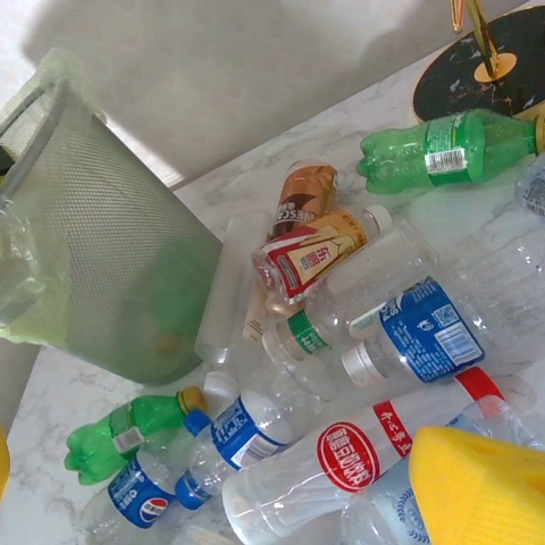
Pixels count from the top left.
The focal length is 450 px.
Relative to the gripper's fingertips, which is farther away, the green bottle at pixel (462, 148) or the red label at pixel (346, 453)?
A. the green bottle B. the red label
A
Pick left or right: where is the blue cap at pixel (192, 496) relative to the gripper in the picture?
A. right B. left
B
The blue cap at pixel (192, 496) won't move. To reach it, does the green bottle go up or down in the image?
A. up B. down
B
Would moving the gripper ahead by 10 centimetres carry its fingertips past the blue cap at pixel (192, 496)?
A. Yes B. No
B
